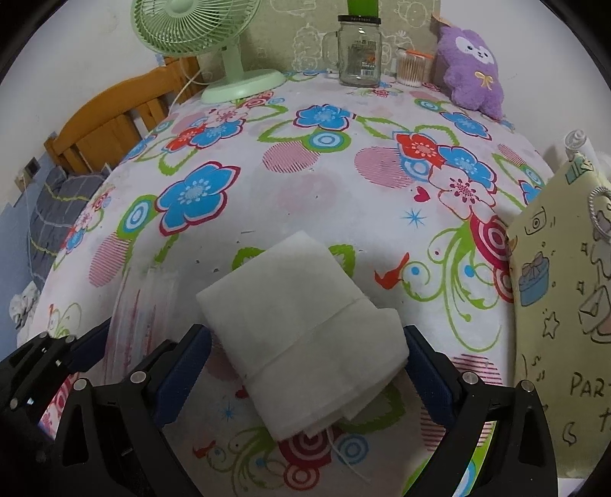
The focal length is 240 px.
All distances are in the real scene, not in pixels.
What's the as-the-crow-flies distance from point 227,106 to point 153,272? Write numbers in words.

Three hundred one millimetres.

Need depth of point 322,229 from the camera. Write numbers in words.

One hundred fifty-three millimetres.

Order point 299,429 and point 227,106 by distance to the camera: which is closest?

Point 299,429.

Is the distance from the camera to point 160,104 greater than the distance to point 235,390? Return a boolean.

True

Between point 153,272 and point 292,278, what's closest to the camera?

Point 292,278.

